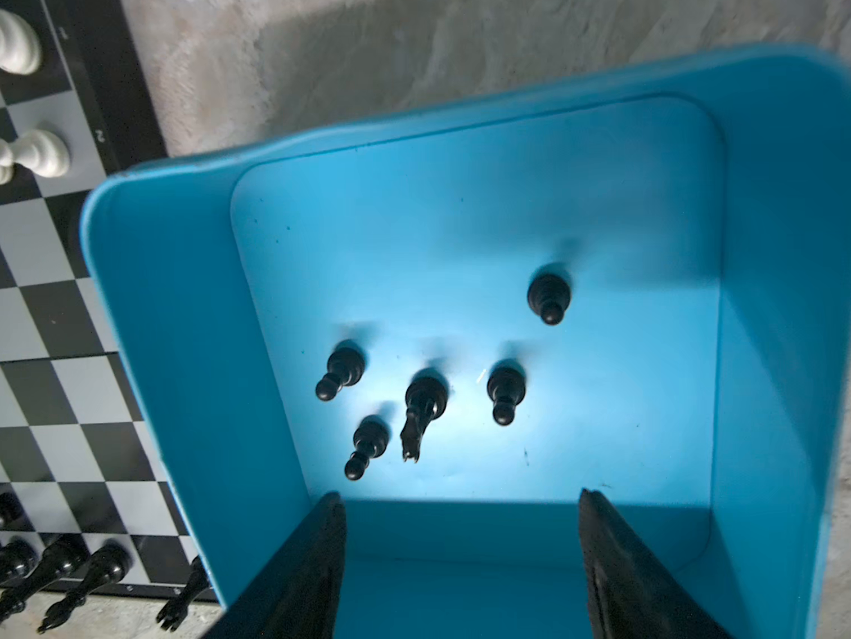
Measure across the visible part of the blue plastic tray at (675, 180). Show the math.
Physical span ≈ 18.3 cm
Opposite edges: (118, 339), (849, 343)
Span in pixels = √((849 − 118)² + (343 − 339)²) = 731 px
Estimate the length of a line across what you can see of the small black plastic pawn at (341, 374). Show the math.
Physical span ≈ 2.3 cm
Opposite edges: (328, 401), (354, 349)
Span in pixels = √((354 − 328)² + (401 − 349)²) = 58 px
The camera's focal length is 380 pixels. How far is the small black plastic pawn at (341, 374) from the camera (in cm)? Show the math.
Distance = focal length × physical span / span in pixels = 380 × 2.3 / 58 = 15.1 cm
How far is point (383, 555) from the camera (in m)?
0.195
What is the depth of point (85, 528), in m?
0.204
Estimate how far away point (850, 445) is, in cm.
14.5
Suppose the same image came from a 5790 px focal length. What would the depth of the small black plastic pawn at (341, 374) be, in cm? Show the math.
Distance = focal length × physical span / span in pixels = 5790 × 2.3 / 58 = 229.6 cm
